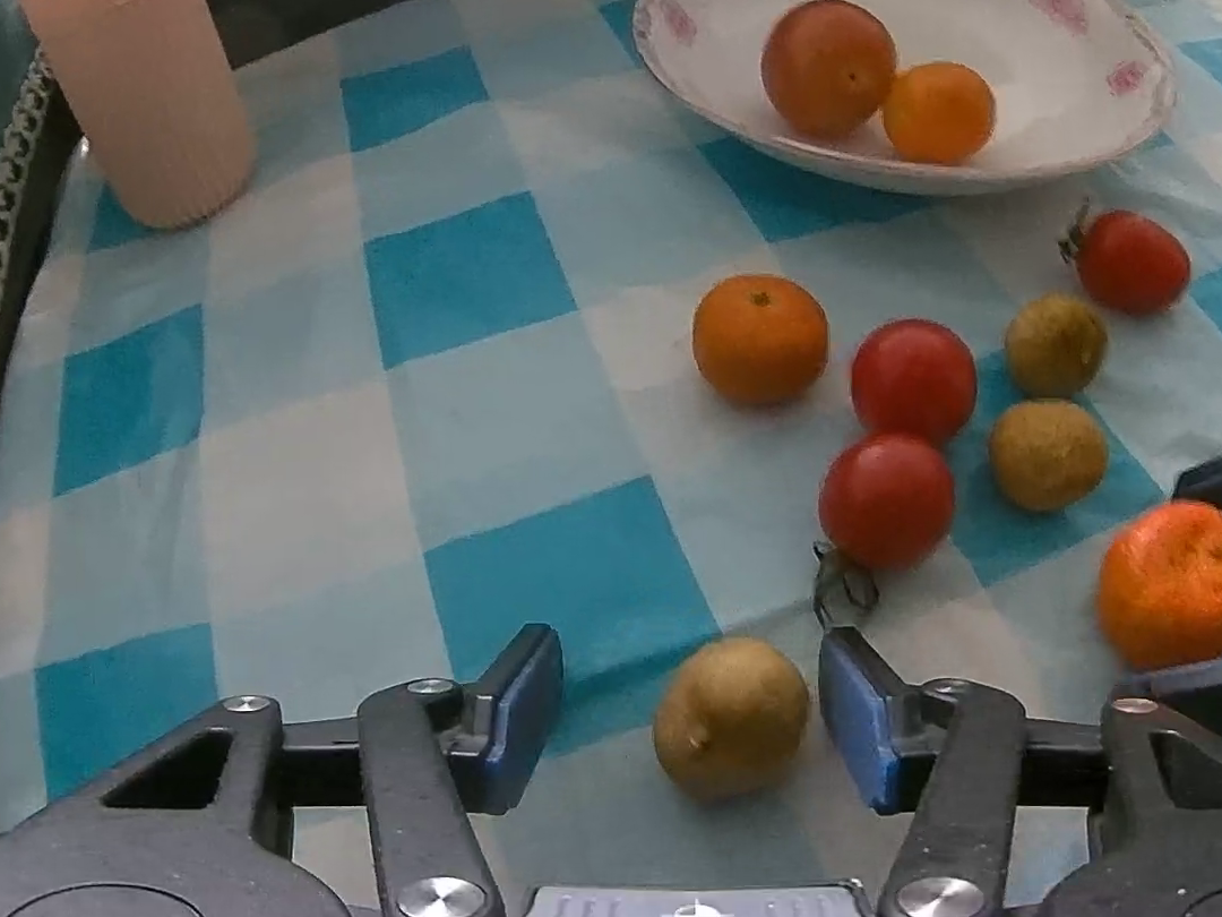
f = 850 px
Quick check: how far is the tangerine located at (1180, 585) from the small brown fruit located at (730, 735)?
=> About 8.7 centimeters
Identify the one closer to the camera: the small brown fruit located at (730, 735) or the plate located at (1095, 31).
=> The small brown fruit
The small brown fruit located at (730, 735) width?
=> About 2.5 centimeters
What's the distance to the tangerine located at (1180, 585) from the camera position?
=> About 13.7 centimeters
